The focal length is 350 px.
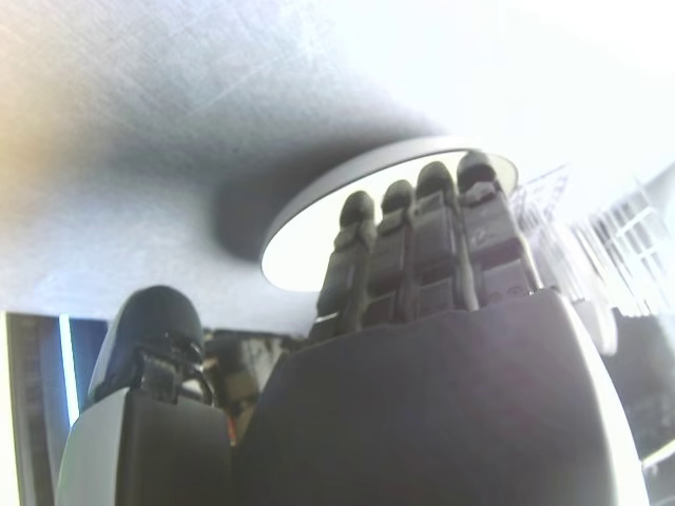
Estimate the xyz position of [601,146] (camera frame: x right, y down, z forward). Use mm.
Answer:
(224, -115, 321)

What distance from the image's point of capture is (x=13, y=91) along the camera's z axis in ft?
0.387

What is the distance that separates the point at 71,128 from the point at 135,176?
0.034 meters

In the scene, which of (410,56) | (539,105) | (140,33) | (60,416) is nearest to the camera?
(140,33)

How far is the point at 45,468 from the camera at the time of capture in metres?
0.397

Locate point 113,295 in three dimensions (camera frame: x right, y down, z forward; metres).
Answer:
(-0.183, 0.020, 0.255)

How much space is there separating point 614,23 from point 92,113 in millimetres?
262

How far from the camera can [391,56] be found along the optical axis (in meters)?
0.158

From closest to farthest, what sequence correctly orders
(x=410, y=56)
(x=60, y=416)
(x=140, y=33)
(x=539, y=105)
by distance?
(x=140, y=33)
(x=410, y=56)
(x=539, y=105)
(x=60, y=416)

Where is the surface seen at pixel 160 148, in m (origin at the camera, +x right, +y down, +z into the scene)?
(-0.092, -0.056, 0.160)

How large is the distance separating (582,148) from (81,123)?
14.10 inches

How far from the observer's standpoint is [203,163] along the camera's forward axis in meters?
0.176

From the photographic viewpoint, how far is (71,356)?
1.554 ft

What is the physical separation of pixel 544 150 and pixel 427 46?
17.7 centimetres

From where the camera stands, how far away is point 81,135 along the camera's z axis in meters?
0.141

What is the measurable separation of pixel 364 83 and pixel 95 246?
0.178 m

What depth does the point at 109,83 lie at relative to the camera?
127 millimetres

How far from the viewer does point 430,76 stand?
17.6cm

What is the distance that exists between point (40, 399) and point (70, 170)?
432 mm

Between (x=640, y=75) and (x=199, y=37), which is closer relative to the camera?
(x=199, y=37)

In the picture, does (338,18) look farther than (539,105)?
No

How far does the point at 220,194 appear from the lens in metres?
0.200

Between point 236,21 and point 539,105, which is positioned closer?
point 236,21
